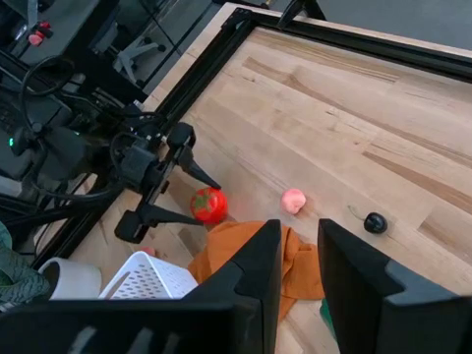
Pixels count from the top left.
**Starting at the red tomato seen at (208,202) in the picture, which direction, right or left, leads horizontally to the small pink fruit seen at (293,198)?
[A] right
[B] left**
A

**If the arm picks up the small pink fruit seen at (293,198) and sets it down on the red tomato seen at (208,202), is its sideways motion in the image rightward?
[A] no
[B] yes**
A

